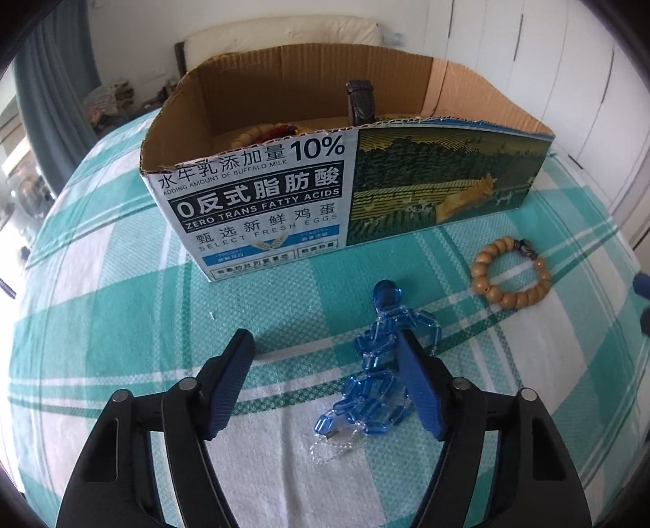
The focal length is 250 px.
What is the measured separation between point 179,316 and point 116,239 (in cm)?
11.7

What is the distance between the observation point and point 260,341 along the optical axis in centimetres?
12.2

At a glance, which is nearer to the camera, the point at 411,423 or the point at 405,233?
the point at 411,423

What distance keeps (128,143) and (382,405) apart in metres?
0.487

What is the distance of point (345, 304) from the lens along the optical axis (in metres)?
0.134

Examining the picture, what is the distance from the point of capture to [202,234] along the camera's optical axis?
0.110 metres

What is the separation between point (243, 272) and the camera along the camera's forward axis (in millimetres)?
143

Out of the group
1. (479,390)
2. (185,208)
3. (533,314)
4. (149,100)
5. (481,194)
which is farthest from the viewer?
(149,100)

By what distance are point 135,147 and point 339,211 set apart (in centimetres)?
36.5

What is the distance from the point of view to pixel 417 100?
0.860 ft

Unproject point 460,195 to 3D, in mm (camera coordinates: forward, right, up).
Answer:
(141, 89, 48)

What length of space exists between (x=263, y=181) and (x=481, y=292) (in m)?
0.133

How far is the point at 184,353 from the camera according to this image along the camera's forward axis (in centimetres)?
11.7

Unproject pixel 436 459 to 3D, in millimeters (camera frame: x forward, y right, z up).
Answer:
(85, 55, -91)

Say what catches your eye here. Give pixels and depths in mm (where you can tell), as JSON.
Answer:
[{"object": "bracelet", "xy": [510, 274]}, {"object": "dark upright strap", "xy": [360, 102], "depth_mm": 162}, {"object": "box", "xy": [260, 203], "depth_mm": 106}, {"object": "bed", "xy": [121, 324], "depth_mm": 123}, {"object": "blue chain", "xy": [375, 377]}]

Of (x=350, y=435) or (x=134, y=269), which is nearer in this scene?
(x=350, y=435)

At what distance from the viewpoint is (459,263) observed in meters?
0.148

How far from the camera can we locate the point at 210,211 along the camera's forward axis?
100mm
